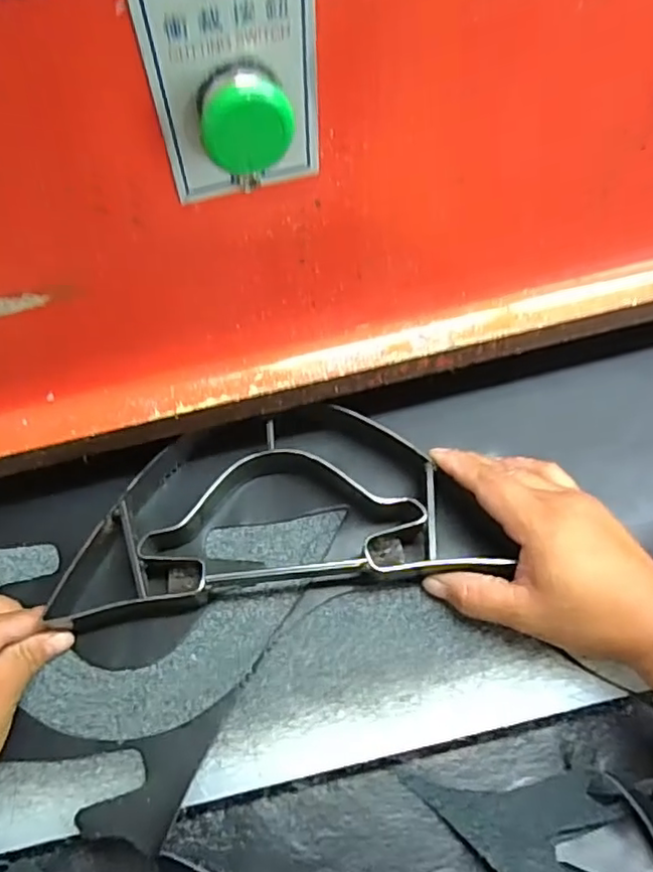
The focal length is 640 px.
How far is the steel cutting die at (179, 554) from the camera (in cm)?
39.2
